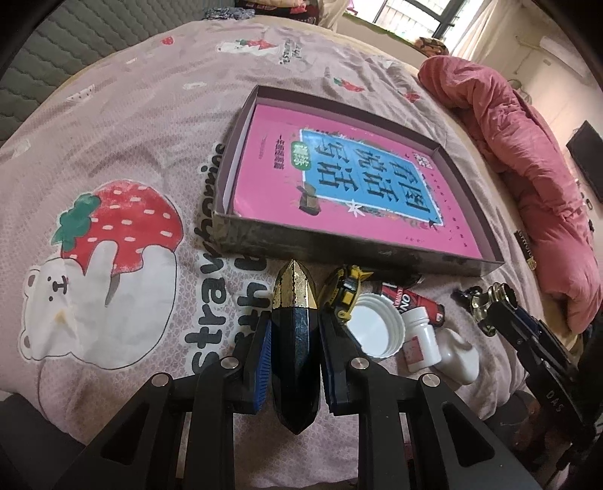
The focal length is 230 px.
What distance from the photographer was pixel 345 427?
12.5 cm

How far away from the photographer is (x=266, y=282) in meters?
0.156

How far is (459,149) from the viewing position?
0.385 m

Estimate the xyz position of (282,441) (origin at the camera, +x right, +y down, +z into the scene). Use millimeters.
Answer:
(-10, 115, 112)

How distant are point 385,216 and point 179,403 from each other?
0.692ft

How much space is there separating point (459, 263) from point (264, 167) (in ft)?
0.664

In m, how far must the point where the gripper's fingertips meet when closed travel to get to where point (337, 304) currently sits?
0.026

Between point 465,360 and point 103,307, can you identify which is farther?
point 465,360

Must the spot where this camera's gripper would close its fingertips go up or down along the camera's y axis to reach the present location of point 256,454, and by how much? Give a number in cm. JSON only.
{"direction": "down", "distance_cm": 8.7}

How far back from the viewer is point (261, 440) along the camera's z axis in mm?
109

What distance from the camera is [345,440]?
0.400ft

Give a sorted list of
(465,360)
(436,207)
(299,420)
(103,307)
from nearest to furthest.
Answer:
(299,420), (103,307), (465,360), (436,207)

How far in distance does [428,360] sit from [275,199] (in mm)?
169

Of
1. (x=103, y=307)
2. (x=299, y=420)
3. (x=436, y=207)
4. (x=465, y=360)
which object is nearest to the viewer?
(x=299, y=420)

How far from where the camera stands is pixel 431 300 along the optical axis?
0.625ft

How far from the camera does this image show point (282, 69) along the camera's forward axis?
0.337 metres

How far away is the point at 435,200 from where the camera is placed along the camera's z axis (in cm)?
25.4

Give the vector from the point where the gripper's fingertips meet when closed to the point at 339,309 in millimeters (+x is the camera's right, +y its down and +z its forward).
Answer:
(25, -4, 5)

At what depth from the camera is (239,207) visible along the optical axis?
6.52 inches

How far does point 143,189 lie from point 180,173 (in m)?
0.035

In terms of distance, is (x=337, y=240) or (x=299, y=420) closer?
(x=299, y=420)

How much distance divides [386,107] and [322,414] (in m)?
0.522

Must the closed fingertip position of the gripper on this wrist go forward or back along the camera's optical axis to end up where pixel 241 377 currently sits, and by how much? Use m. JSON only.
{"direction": "back", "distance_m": 0.056}

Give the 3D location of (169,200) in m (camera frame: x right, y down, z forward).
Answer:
(-0.100, -0.045, 0.158)

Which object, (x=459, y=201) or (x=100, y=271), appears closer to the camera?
(x=100, y=271)

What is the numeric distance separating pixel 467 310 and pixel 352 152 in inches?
8.73

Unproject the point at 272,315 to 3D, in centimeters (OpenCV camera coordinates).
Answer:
(-1.3, 2.9, 11.4)
